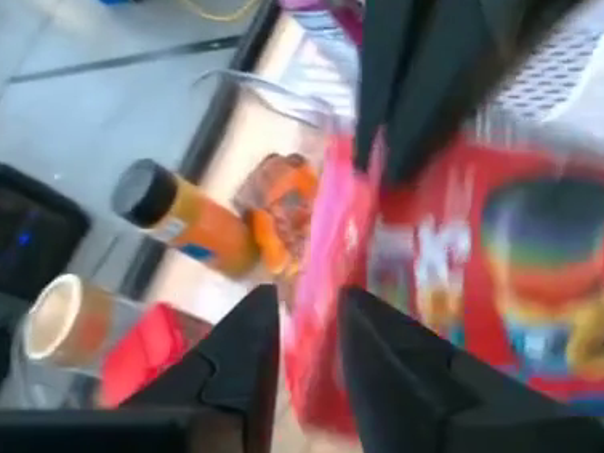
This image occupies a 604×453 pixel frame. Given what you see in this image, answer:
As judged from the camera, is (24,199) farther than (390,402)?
Yes

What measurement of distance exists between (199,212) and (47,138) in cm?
321.4

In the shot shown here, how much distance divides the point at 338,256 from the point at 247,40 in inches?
18.46

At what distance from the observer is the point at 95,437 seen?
0.110 ft

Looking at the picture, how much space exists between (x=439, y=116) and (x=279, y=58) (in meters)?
0.43

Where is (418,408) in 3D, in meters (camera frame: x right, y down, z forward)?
(0.014, 0.023, 0.066)

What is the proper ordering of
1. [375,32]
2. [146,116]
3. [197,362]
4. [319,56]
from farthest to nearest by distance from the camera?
[146,116] > [319,56] > [375,32] > [197,362]

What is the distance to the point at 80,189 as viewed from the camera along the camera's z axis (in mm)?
2570

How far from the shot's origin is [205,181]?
0.49 metres

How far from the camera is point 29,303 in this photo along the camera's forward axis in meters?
2.22

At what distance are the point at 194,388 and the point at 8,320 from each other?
8.657 ft

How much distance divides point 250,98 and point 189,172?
9.5cm

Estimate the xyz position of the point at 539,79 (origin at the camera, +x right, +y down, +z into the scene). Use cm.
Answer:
(13.9, -8.7, 31.4)

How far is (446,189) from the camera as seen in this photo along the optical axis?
12.7cm

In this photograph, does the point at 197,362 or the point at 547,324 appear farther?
the point at 547,324

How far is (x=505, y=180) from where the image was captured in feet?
0.42

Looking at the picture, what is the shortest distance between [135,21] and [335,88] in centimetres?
326.2

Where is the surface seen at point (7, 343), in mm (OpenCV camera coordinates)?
(-1308, 520, 2204)

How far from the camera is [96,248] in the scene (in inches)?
87.59

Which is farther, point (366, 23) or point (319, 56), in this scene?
point (319, 56)

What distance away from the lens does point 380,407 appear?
0.08m

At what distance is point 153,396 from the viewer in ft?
0.20

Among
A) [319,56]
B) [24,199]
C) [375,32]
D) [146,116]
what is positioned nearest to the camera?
[375,32]
